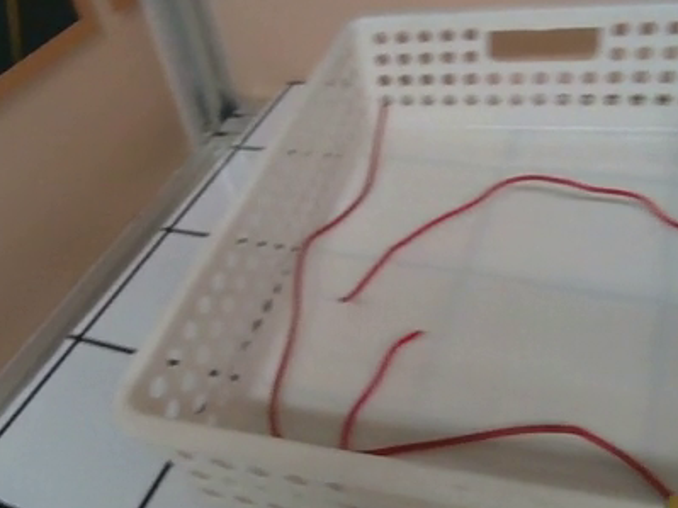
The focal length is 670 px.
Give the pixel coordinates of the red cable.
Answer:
[536,179]

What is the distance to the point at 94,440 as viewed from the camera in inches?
12.74

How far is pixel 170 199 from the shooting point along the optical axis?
0.489m

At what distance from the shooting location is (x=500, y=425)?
0.295m

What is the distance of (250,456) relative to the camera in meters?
0.214

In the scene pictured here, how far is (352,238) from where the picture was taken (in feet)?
1.333

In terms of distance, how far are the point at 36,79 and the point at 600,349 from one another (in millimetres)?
381

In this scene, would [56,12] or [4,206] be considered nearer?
[4,206]

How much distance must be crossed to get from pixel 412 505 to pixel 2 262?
0.320 metres

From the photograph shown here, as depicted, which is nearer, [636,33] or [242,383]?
[242,383]

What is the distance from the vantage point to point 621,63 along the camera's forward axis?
0.423m

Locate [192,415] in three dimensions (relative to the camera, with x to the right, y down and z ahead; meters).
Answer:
(-0.061, 0.067, 0.275)

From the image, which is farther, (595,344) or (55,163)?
(55,163)

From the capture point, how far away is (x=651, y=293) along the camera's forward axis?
338mm

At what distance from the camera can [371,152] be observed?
1.536ft

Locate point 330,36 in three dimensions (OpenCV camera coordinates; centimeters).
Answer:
(-0.7, -17.2, 54.0)

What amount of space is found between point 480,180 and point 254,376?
7.80 inches

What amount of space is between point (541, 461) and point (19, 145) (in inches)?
14.26
